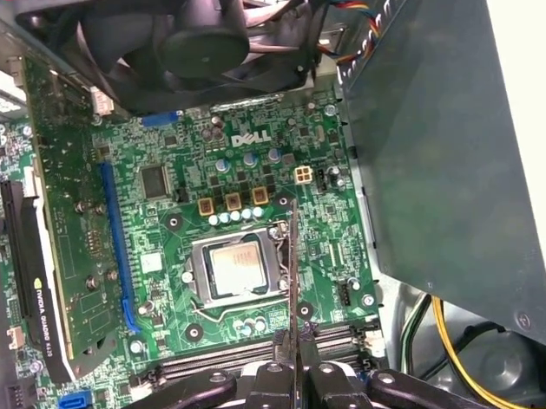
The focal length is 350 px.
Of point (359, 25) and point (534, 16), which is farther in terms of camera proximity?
point (359, 25)

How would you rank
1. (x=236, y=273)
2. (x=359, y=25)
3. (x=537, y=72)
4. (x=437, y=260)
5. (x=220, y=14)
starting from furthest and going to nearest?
1. (x=236, y=273)
2. (x=359, y=25)
3. (x=437, y=260)
4. (x=220, y=14)
5. (x=537, y=72)

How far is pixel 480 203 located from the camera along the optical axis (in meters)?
0.118

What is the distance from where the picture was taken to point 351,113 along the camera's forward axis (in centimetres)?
24.1

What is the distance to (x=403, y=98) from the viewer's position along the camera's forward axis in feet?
0.530

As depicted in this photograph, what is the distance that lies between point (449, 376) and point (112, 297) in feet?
0.776

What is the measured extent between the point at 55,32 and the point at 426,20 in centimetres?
12.8

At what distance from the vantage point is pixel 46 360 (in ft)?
0.518

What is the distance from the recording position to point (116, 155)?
0.234 metres

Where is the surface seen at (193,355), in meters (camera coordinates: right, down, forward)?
(-0.053, 0.101, 0.227)

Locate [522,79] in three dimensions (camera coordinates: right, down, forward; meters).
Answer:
(0.070, -0.035, 0.096)

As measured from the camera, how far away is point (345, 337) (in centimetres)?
22.8

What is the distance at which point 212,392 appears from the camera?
0.091 metres

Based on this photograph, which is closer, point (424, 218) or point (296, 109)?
point (424, 218)

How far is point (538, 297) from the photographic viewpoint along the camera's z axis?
0.323 feet

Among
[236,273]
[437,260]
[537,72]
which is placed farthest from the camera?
[236,273]

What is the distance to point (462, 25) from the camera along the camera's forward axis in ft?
0.362

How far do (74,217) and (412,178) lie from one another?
0.570 ft

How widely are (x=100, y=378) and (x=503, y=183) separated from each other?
253 mm

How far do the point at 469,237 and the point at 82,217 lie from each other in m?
0.187

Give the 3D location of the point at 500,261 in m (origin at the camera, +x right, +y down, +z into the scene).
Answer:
(0.075, 0.019, 0.113)

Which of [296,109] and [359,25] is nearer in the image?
[359,25]

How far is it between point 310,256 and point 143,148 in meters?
0.136
